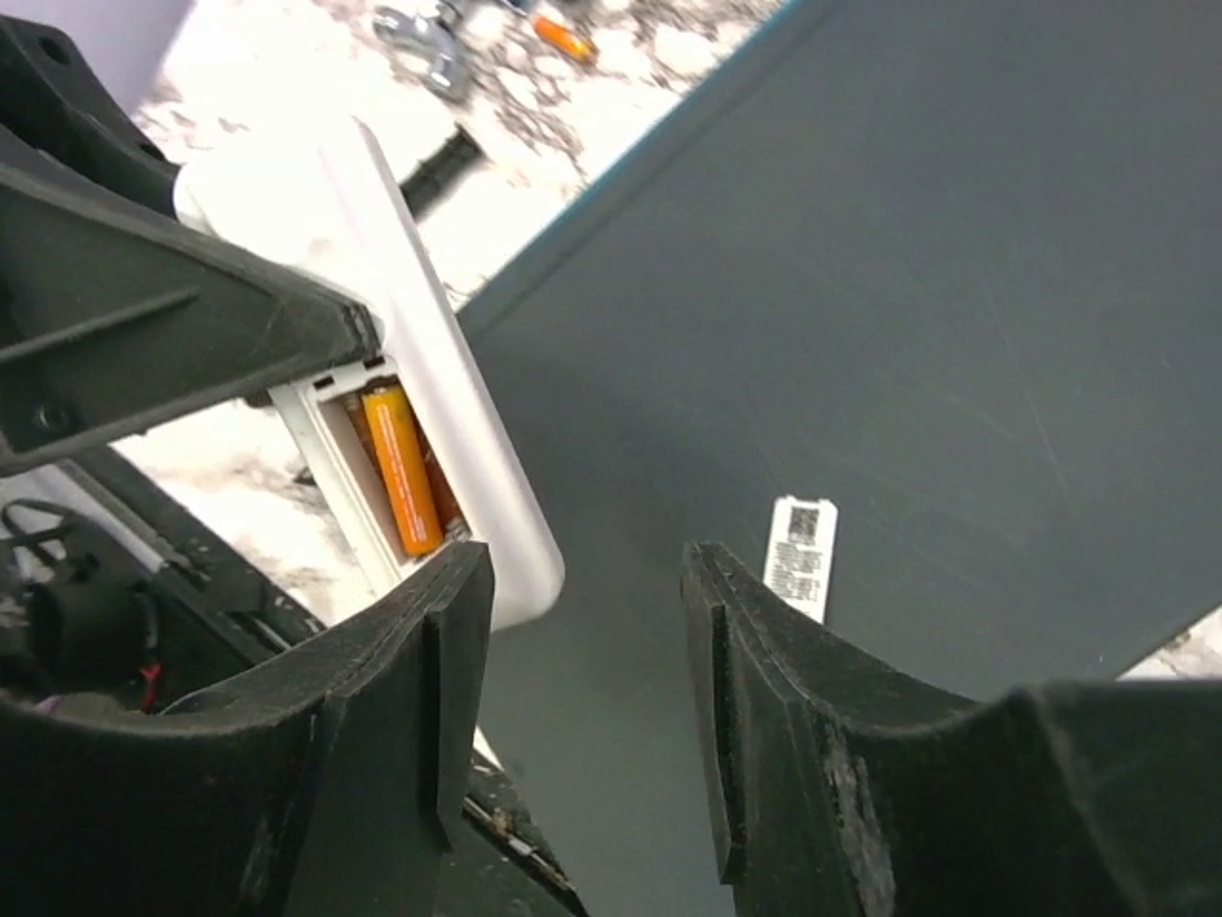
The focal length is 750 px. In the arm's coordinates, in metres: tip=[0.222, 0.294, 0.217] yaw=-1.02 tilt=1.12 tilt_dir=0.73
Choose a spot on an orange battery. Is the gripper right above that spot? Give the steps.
Orange battery: pixel (558, 35)
Spot straight below the gripper: (741, 593)
Error right in the image ≈ -0.093 m
Error up in the image ≈ 0.308 m
Image right, in the arm's axes = (cos(yaw), sin(yaw)) = (cos(-1.02), sin(-1.02)) = (0.523, -0.852)
Image up, in the arm's axes = (-sin(yaw), cos(yaw)) = (0.852, 0.523)
Move = error right × image right + error up × image up = -0.093 × (0.523, -0.852) + 0.308 × (0.852, 0.523) = (0.214, 0.240) m
New position = tip + move = (0.222, 0.294) + (0.214, 0.240) = (0.436, 0.534) m
Length of the move = √(0.214² + 0.240²) = 0.322 m
Lined up (within 0.02 m)? 0.322 ≥ 0.02, so no
